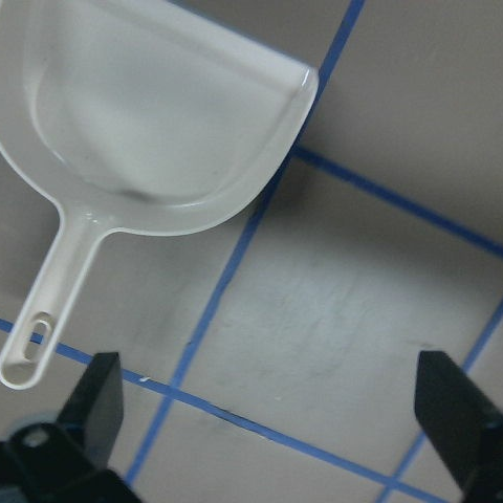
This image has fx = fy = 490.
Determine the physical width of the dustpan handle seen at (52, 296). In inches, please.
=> Roughly 1.1 in
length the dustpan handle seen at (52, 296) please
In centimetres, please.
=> Roughly 12.5 cm
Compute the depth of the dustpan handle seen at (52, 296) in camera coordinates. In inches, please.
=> Roughly 12.9 in
